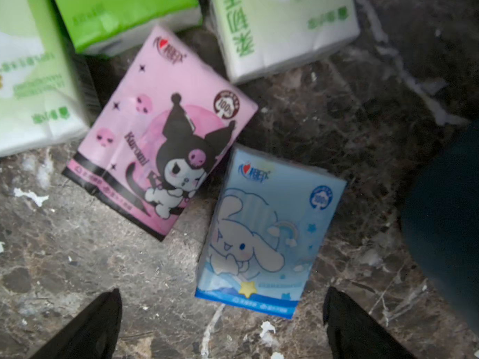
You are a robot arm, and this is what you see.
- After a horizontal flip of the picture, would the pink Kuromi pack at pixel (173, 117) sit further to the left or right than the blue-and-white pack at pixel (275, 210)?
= right
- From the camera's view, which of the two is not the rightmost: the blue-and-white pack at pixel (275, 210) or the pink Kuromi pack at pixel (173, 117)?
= the pink Kuromi pack
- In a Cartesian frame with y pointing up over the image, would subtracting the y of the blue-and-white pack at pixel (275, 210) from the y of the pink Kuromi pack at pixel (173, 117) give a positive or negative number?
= positive
